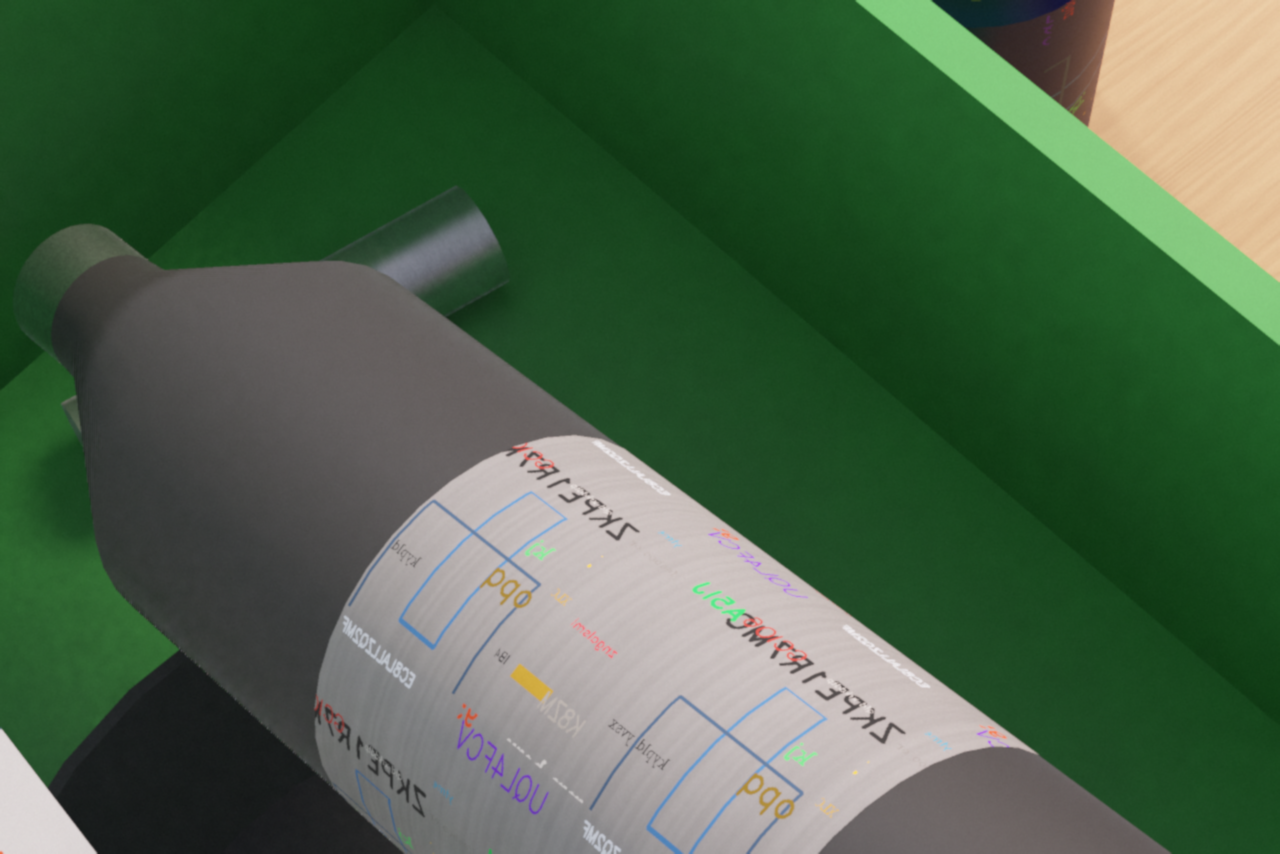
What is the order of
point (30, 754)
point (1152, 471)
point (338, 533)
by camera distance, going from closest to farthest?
1. point (338, 533)
2. point (1152, 471)
3. point (30, 754)

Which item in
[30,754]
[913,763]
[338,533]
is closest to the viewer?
[913,763]

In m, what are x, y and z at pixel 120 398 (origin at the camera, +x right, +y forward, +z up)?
(-0.105, 0.703, 0.006)

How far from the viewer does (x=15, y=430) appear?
855 mm

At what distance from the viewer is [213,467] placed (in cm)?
68.1

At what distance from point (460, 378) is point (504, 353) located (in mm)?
179

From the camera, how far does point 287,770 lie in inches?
30.94

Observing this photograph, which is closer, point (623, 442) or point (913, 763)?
point (913, 763)

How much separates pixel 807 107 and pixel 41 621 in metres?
0.23

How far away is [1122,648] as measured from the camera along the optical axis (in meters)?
0.83

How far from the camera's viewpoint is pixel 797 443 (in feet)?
2.79

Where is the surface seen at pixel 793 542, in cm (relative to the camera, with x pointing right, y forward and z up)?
(3.7, 84.0, -2.8)

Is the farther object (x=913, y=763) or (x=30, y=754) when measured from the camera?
(x=30, y=754)

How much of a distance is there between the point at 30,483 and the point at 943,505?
222 millimetres

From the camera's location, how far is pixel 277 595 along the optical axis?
2.181 feet

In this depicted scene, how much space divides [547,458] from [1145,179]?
133mm

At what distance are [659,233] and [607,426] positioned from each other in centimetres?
5.4

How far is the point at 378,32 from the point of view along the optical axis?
0.89 metres

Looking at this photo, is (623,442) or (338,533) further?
(623,442)

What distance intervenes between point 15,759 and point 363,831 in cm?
11.9

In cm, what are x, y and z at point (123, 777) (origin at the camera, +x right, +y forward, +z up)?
(-11.2, 75.8, -7.6)

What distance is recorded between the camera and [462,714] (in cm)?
63.0

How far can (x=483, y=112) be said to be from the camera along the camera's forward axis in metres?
0.89
